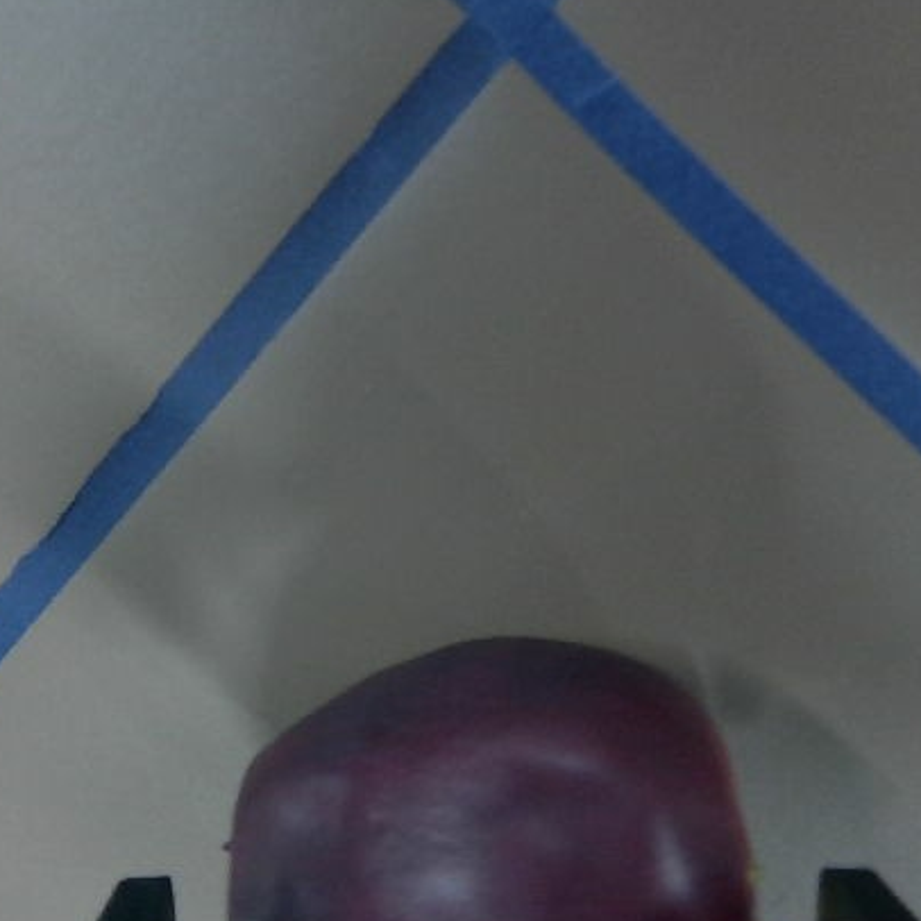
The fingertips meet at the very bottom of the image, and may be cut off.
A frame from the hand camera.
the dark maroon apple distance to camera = 17 cm
